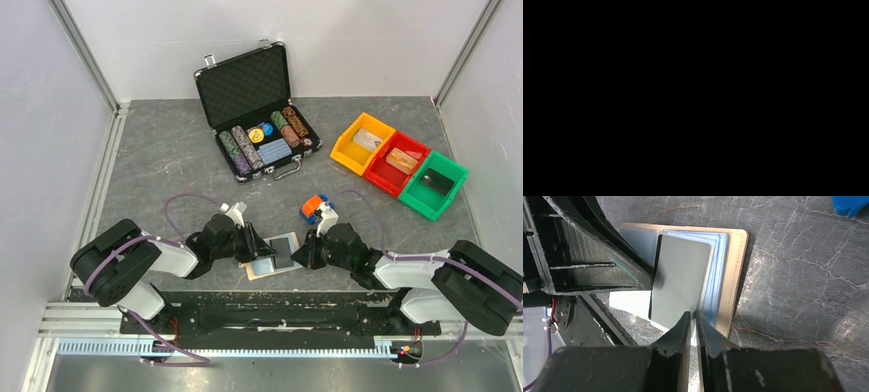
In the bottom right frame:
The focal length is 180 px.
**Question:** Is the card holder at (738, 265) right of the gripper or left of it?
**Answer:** right

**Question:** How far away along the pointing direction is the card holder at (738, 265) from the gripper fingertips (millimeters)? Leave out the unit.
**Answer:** 20

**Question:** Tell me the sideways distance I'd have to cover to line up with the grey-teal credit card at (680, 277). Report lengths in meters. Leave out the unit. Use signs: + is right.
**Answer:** -0.012

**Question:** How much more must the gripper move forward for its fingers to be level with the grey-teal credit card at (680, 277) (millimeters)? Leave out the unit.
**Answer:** 30

